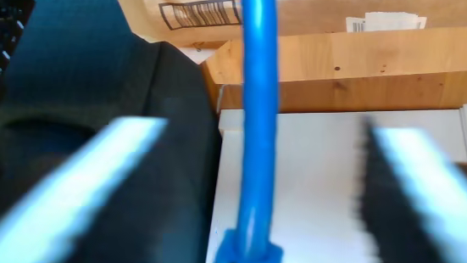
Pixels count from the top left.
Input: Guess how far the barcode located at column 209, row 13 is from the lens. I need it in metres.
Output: 0.472 metres
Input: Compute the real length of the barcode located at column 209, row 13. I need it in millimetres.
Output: 70 millimetres
